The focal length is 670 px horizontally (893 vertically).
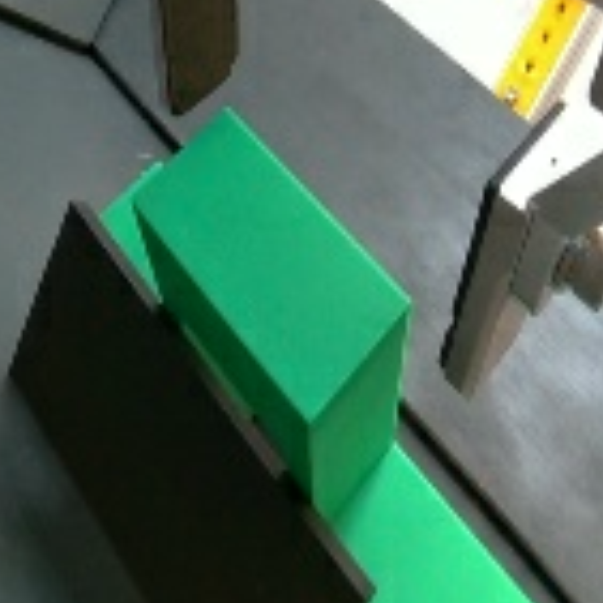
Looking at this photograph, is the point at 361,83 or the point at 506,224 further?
the point at 361,83

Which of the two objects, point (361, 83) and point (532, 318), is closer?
point (532, 318)

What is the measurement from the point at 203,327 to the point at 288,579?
49 millimetres

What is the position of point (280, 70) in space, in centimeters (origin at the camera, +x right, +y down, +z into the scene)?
(-1.6, -13.0, 51.0)

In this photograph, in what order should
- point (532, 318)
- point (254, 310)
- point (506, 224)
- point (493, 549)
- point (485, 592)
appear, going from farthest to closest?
1. point (532, 318)
2. point (493, 549)
3. point (485, 592)
4. point (254, 310)
5. point (506, 224)

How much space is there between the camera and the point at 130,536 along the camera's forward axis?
18.1 cm

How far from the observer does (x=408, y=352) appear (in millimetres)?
406

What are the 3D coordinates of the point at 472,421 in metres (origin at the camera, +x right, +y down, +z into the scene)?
(0.098, 0.052, 0.386)

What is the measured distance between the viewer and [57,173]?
33.8cm

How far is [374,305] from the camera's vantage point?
0.462 ft

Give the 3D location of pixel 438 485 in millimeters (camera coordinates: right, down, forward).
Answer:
(73, 74, 357)

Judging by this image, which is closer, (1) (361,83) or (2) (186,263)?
(2) (186,263)

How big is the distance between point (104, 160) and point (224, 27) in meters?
0.251

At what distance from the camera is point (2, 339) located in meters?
0.218

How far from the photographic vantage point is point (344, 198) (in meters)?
0.457

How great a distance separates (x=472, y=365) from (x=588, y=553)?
10.80 inches

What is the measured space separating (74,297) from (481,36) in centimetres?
59.7

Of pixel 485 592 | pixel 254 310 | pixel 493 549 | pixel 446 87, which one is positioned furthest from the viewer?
pixel 446 87

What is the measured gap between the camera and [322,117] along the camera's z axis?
1.604ft

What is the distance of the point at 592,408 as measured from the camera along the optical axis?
1.280 ft

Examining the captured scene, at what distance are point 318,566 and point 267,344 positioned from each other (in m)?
0.042

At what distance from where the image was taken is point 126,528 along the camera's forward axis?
18.2 centimetres

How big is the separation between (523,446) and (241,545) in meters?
0.258
